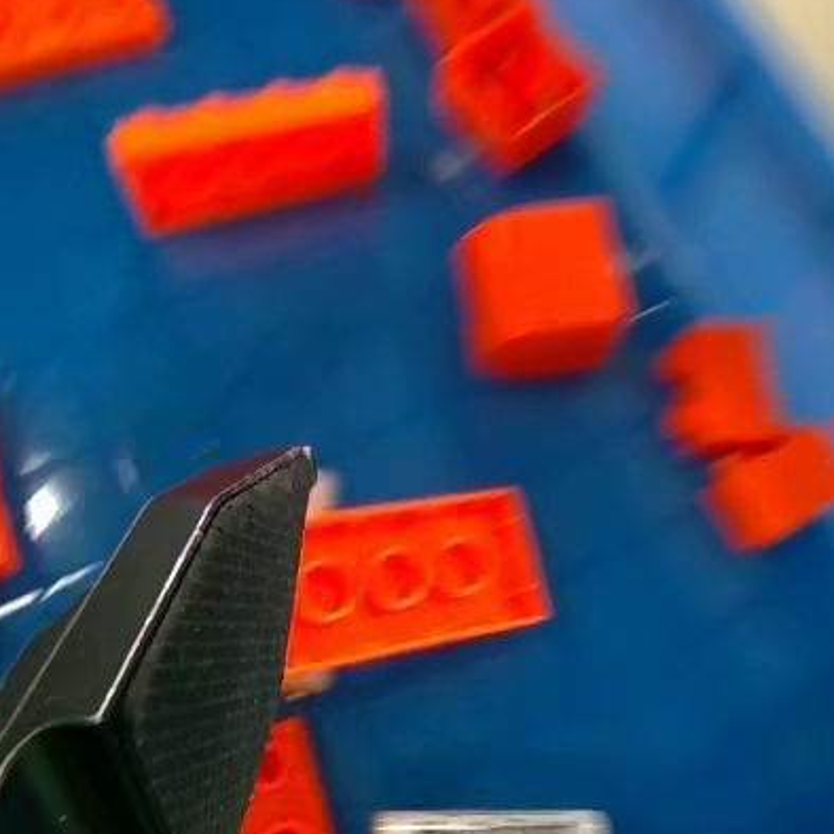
(1) How wide does the hand have to open to take the orange brick at column 216, row 159? Reply in plain English.
Solution: Approximately 3cm.
(2) I'd like the real length of the orange brick at column 216, row 159, please. Reply in plain English.
Solution: Maybe 7cm.
(3) Need depth of the orange brick at column 216, row 159 from the camera. Reply in plain English.
Solution: Around 20cm.
